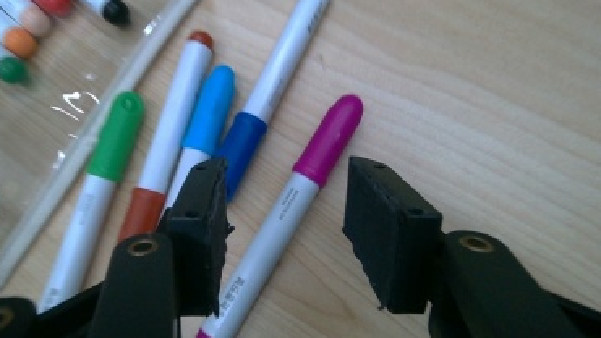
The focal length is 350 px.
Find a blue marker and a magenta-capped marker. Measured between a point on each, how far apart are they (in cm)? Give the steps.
Blue marker: at (251, 120), depth ≈ 17.0 cm
Magenta-capped marker: at (316, 164), depth ≈ 16.2 cm
Difference across the image ≈ 3.6 cm
Depth difference = 17.0 - 16.2 = 0.8 cm
Straight-line distance = √(difference across the image² + depth difference²) = √(3.6² + 0.8²) = 3.7 cm
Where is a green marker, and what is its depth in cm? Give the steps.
Location: (106, 170)
Edges: (78, 199), (107, 209)
Span in pixels = √((107 - 78)² + (209 - 199)²) = 31 px
True span ≈ 1.5 cm
Depth = focal length · true span / span in pixels = 350 · 1.5 / 31 = 16.9 cm
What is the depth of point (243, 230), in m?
0.17
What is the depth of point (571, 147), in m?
0.17
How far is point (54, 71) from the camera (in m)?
0.20
